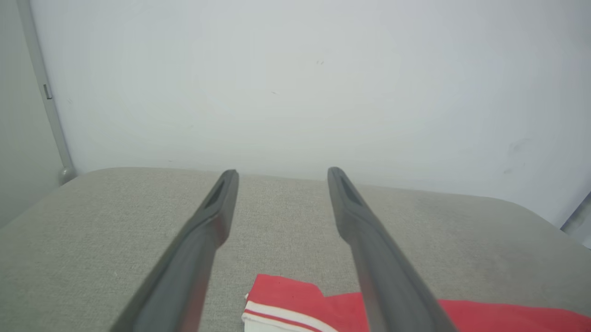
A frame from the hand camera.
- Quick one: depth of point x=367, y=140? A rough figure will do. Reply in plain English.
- About 666 millimetres.
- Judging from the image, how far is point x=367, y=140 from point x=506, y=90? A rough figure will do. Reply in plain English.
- It's about 432 millimetres.
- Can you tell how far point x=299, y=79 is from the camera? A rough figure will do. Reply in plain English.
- Approximately 582 millimetres.
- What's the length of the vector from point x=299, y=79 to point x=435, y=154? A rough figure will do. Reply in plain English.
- That's roughly 489 millimetres.
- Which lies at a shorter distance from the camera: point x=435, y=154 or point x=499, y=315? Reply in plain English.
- Point x=499, y=315 is nearer the lens.
